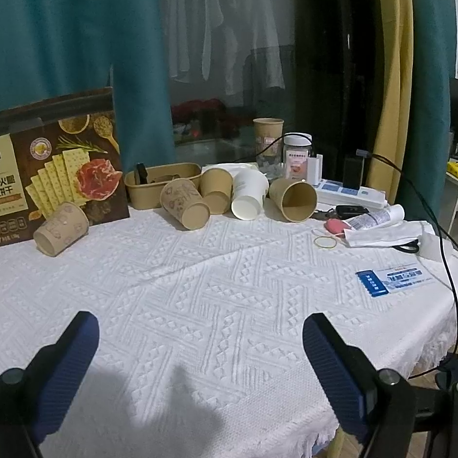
(1) Which of these is closer to the viewer: the brown tray near x=146, y=196 or the white cup near x=249, y=195?
Solution: The white cup
(2) Would a ruler show the printed cup near x=185, y=204 as wider than 10 cm?
Solution: No
(3) Seen from the camera, which is farther off, the blue card near x=392, y=283 or the brown cup near x=293, y=201?
Solution: The brown cup
(4) Determine the distance from the brown cup near x=293, y=201 to the blue card near x=392, y=283. Give it in centimetres.
Solution: 25 cm
